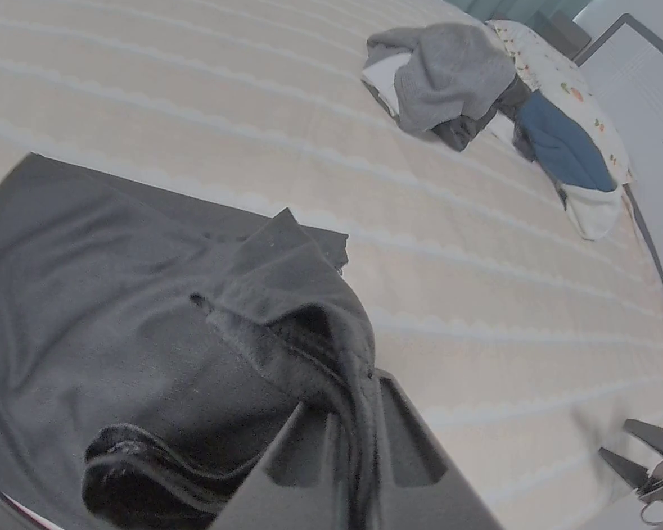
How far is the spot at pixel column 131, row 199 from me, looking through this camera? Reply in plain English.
Estimated at 7.1 in.

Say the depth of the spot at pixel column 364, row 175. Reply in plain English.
Roughly 11.1 in.

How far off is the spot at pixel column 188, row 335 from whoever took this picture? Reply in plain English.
It's roughly 6.6 in from the lens.

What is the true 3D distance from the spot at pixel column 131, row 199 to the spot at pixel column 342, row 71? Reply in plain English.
About 12.1 in.

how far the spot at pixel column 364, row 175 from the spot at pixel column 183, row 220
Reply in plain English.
~6.9 in

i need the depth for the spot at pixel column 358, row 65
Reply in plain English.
Around 14.1 in.

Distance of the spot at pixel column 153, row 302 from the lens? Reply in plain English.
The depth is 6.6 in.

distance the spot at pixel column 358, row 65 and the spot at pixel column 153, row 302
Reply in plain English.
~15.5 in

